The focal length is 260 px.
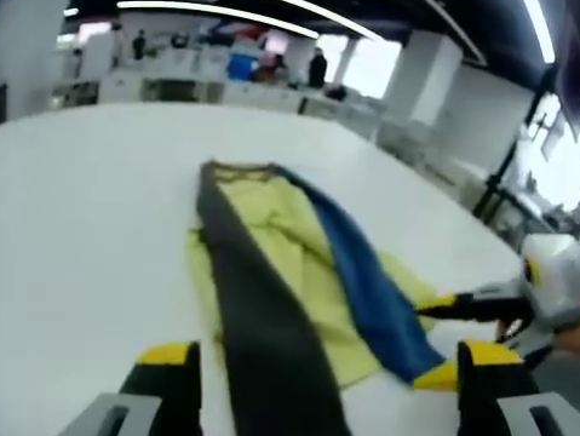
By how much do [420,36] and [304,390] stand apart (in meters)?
5.101

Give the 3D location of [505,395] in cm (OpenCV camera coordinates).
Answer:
(7.9, 6.7, 5.3)

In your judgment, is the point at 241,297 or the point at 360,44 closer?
the point at 241,297

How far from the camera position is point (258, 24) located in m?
6.001

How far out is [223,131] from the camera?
2.259ft

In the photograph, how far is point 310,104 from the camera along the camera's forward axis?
9.658 ft

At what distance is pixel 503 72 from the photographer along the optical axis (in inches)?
121.80

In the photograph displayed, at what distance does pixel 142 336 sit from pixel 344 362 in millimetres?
186

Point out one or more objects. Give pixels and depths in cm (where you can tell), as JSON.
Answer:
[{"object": "dark grey strip", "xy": [263, 353], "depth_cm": 17.6}, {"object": "blue strip", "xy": [360, 285], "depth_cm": 27.1}, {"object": "white table", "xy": [51, 233]}]

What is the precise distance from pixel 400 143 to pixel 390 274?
3.387 m

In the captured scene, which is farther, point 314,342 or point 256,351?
point 314,342

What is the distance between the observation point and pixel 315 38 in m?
6.522

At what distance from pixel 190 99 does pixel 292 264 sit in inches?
129.32

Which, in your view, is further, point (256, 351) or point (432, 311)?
point (432, 311)

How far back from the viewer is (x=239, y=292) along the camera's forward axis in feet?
0.733

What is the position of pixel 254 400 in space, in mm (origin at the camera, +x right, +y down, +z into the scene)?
(-30, 129, 151)

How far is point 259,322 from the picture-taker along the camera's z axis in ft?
0.641

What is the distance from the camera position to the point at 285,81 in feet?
8.478
